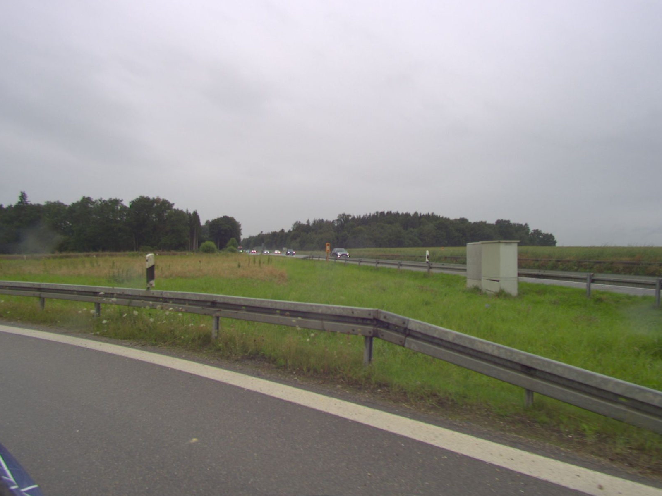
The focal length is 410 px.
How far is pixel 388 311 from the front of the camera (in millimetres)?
8848

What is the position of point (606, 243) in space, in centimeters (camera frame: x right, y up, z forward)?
(1824, 28, 2769)

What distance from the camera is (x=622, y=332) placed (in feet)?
22.5

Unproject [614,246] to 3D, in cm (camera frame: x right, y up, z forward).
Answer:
(1828, 8, 2702)

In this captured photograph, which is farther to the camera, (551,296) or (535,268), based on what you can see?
(535,268)

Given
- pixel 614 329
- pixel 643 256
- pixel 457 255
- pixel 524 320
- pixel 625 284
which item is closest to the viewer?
pixel 614 329

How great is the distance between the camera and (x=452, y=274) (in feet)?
68.1

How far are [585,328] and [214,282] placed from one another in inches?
472

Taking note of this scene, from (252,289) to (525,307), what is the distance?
7491 millimetres

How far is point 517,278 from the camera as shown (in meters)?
12.6

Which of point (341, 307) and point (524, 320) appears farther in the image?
point (341, 307)

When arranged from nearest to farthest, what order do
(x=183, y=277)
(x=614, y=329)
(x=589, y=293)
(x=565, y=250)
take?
(x=614, y=329)
(x=589, y=293)
(x=183, y=277)
(x=565, y=250)

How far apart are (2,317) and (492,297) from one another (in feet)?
36.8

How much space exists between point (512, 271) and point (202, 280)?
1060 cm

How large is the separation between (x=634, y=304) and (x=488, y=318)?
4.95 metres

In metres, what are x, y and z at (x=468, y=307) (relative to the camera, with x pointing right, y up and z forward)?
(3.33, -1.39, 10.04)

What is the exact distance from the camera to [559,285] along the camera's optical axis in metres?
13.8

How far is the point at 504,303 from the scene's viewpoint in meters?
10.2

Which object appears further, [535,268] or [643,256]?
[643,256]

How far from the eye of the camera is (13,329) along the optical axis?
23.8ft

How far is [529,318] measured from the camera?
7.78 meters

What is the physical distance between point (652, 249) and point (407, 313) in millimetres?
23414

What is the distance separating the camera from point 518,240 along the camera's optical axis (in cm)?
1272
